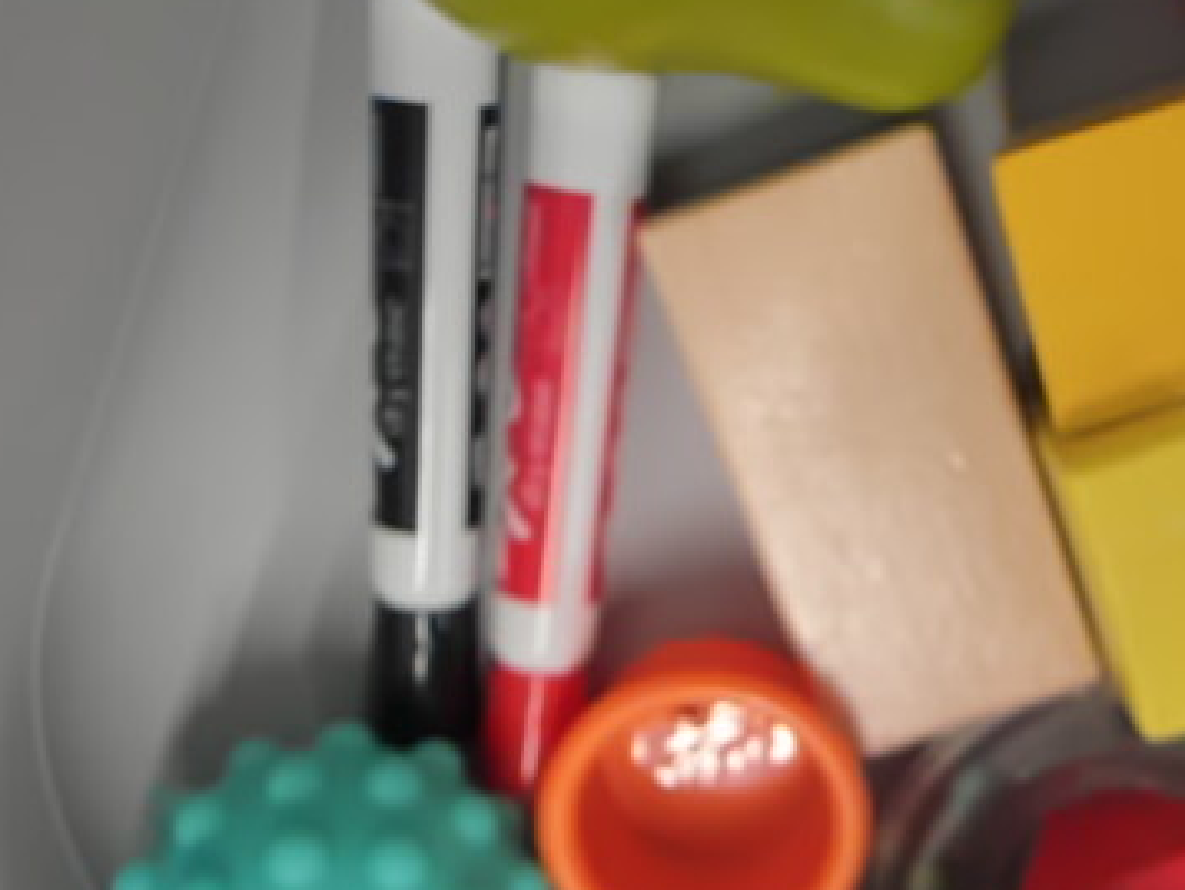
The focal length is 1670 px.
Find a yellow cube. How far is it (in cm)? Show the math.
Position in the image: (1130, 214)
Edges: (1111, 118), (1178, 403)
Span in the image = sqrt((1178 - 1111)^2 + (403 - 118)^2) = 293 px
Real span: about 4.0 cm
Depth = focal length * real span / span in the image = 1670 * 4.0 / 293 = 22.8 cm
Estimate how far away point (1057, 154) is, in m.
0.227
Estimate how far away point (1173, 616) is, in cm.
23.6
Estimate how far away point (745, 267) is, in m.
0.243
